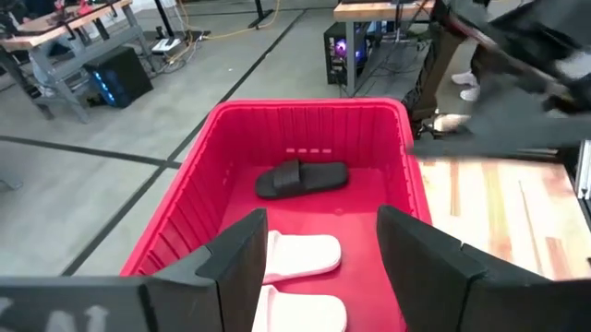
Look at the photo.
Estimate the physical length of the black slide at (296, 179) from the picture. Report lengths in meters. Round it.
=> 0.24 m or so.
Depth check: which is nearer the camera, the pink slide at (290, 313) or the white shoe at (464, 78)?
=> The pink slide is closer.
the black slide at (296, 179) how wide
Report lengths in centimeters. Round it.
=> Approximately 9 cm.
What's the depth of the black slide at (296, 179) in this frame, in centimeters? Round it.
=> Around 72 cm.
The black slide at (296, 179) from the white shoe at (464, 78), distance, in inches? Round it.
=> Somewhere around 97 in.
